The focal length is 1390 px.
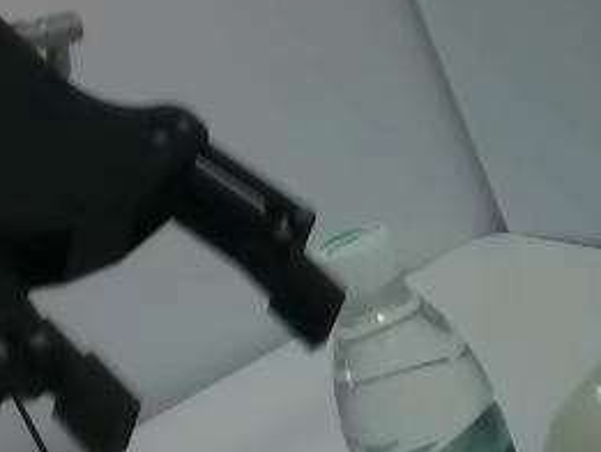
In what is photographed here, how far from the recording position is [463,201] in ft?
3.34

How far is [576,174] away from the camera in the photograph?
2.939ft

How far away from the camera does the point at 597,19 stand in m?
0.80

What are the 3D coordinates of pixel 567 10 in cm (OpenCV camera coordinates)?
(15.9, -12.8, 82.5)

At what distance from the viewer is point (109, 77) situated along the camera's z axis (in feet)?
2.98

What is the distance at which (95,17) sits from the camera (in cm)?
90.2

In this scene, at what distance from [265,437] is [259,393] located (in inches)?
2.89

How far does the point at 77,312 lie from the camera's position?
36.43 inches

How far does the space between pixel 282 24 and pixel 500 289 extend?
23.2cm

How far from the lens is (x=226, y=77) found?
93.9cm

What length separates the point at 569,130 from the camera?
0.88 metres

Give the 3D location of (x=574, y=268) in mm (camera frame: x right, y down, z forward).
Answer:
(178, 28, 895)

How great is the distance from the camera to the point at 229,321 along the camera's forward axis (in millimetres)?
968

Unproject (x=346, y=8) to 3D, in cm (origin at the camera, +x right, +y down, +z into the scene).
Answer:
(3.2, -15.0, 96.6)

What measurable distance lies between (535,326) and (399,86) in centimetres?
23.4
